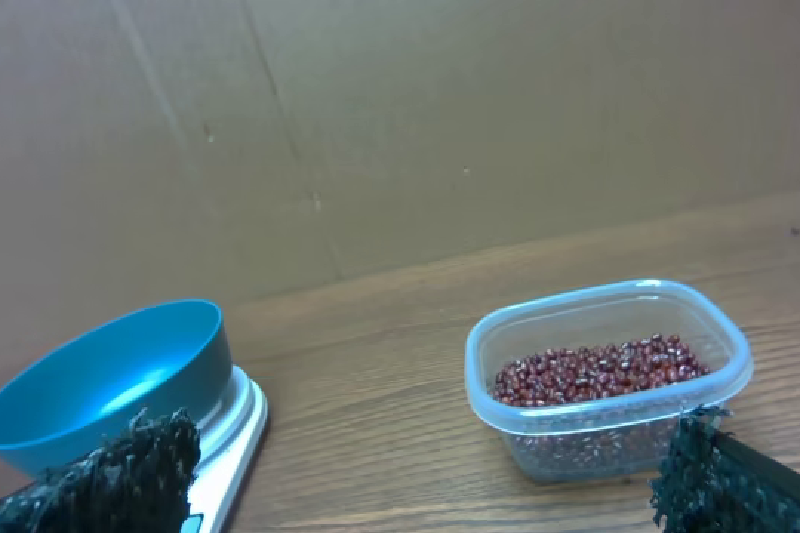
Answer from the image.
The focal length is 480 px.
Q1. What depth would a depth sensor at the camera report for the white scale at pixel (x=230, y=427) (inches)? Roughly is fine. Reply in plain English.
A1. Close to 14 inches.

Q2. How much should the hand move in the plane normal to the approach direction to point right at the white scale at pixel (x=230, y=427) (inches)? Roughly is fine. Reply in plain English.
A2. It's 6 inches left and 8 inches down.

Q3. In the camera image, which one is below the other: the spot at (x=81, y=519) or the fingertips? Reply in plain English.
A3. The spot at (x=81, y=519) appears below the fingertips in the camera image.

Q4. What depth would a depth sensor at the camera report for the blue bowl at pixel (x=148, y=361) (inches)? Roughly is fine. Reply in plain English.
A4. Close to 17 inches.

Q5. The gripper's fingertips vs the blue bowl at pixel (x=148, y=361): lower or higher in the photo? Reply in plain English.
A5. In the photo, the gripper's fingertips appear lower than the blue bowl at pixel (x=148, y=361).

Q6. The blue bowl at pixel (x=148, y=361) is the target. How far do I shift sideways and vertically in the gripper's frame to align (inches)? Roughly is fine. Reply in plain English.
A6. Go 10 inches left and 7 inches down.

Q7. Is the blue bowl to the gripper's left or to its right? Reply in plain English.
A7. That's left.

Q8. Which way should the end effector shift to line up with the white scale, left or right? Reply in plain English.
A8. Going by the photo, left.

